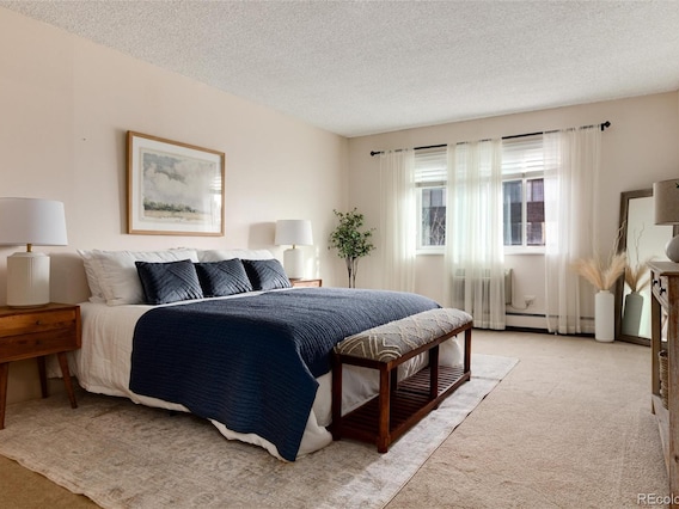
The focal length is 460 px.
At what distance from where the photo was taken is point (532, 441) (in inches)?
94.9

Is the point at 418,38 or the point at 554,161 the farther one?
the point at 554,161

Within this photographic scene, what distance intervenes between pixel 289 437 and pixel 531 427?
54.8 inches

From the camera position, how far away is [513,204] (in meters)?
5.63

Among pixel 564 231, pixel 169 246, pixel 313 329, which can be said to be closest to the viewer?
pixel 313 329

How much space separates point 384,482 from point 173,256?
255 centimetres

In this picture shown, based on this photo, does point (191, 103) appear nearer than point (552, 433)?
No

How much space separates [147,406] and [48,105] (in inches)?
86.6

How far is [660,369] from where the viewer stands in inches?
103

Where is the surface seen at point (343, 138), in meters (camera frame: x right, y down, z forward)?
(0.06, -1.68, 6.67)

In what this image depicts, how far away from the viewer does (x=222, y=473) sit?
2.04 meters

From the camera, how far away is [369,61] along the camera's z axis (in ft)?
12.8

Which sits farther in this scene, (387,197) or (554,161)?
(387,197)

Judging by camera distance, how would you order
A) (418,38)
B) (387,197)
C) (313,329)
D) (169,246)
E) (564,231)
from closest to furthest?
(313,329), (418,38), (169,246), (564,231), (387,197)

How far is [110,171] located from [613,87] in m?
4.74

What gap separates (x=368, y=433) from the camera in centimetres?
234

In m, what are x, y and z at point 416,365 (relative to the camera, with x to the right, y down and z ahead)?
(0.56, 0.81, 3.40)

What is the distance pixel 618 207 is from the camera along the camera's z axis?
5012 mm

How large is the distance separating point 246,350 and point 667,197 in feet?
7.23

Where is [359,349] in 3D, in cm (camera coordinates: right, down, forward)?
(10, 49, 237)

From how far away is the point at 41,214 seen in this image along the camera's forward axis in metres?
2.77

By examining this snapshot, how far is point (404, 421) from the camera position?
2.51 meters

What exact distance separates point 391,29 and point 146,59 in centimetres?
203
